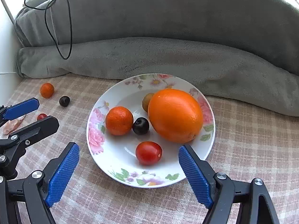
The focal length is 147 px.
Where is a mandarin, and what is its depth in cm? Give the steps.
Position in the image: (118, 120)
Opposite edges: (119, 106), (119, 135)
Size in pixels = 135 - 106 = 29 px
True size ≈ 4.1 cm
Depth = focal length × true size / size in pixels = 147 × 4.1 / 29 = 20.8 cm
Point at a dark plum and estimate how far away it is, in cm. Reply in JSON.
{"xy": [64, 101], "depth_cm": 28.2}
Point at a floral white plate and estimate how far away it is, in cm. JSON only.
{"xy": [117, 165], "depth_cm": 17.3}
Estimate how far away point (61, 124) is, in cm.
26.5
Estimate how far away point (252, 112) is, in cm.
19.0
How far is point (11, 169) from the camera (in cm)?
7.6
